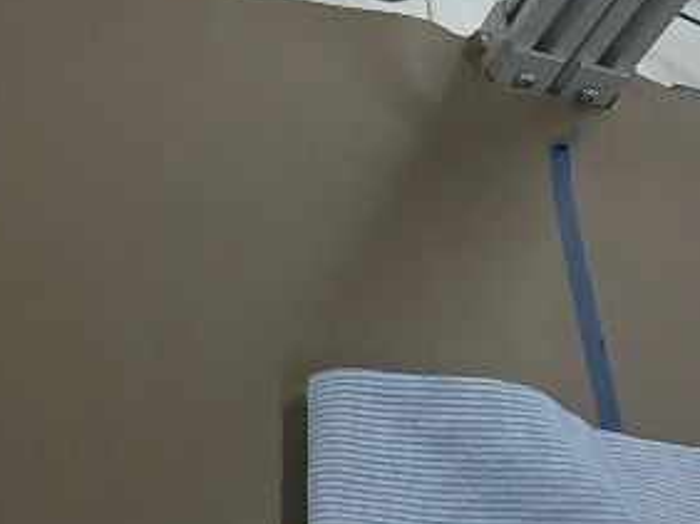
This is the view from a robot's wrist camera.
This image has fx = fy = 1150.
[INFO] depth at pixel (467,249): 18.5 inches
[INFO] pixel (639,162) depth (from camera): 21.3 inches
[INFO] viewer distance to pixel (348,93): 19.5 inches
